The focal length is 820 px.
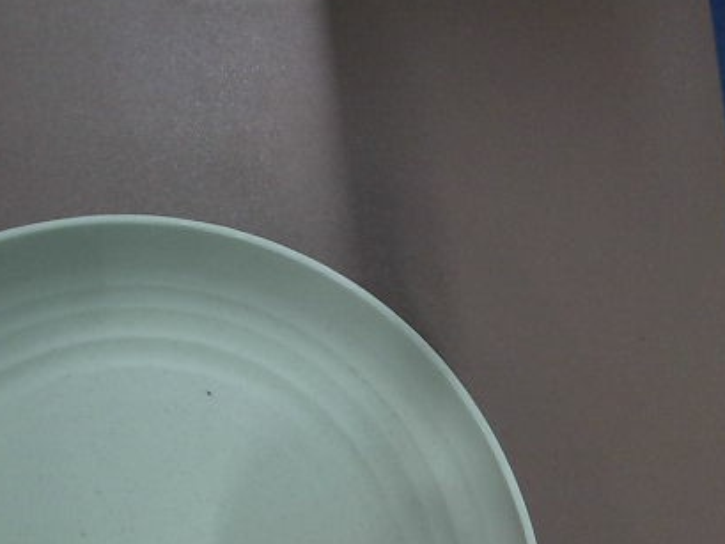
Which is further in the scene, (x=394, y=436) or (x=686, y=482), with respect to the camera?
(x=686, y=482)

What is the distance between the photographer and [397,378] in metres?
0.24

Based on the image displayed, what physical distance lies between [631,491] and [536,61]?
15.0 cm

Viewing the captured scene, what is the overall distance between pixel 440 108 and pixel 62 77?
0.409 ft

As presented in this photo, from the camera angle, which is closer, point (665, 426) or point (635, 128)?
point (665, 426)

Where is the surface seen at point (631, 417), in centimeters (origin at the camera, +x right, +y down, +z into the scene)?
(8.8, 4.8, 27.3)

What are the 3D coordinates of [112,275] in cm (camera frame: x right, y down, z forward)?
(-7.2, 0.1, 23.3)

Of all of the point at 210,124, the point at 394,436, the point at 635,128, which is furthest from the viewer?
the point at 635,128

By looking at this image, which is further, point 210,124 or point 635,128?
point 635,128

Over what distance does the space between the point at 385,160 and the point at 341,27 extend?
0.05 meters

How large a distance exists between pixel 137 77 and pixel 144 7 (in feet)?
0.08

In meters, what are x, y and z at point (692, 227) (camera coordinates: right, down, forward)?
(0.115, -0.015, 0.292)

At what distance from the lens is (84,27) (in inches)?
10.30

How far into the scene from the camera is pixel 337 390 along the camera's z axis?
0.24 meters

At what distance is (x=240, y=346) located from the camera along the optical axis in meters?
0.24

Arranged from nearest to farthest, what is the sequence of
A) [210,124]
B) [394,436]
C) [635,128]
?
1. [394,436]
2. [210,124]
3. [635,128]

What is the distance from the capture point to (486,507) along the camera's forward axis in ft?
0.77

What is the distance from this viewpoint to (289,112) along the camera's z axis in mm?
270

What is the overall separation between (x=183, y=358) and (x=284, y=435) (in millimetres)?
38

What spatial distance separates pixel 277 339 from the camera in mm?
244

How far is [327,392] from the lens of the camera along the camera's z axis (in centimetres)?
24.5

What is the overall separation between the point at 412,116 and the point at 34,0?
0.13 metres

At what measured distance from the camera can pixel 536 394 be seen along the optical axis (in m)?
0.27
